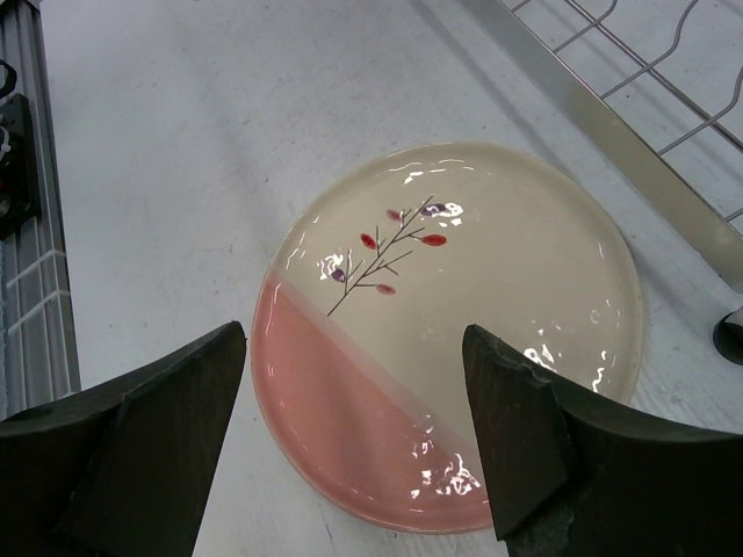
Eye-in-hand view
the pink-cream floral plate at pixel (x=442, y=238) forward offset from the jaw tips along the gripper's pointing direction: 10.7 centimeters
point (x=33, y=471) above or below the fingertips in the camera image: Below
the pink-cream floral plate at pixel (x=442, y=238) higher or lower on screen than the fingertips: Higher
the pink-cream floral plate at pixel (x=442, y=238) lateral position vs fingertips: Right 4.7 centimeters
